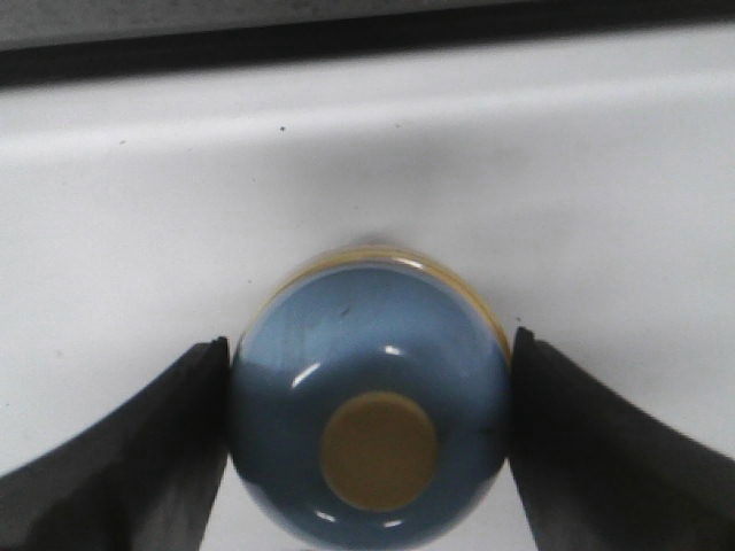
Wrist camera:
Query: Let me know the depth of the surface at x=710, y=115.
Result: 0.195 m or so.
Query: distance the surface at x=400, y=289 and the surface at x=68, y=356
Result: About 0.136 m apart.
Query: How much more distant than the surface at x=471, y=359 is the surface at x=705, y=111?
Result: Around 0.095 m, I think.
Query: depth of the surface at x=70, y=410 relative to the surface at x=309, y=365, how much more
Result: Roughly 0.089 m farther from the camera.
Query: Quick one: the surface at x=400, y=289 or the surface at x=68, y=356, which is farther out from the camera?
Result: The more distant is the surface at x=68, y=356.
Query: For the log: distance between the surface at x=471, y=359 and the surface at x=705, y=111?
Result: Roughly 0.152 m.
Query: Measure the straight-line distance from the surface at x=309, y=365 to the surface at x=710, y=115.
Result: About 0.174 m, straight-line.
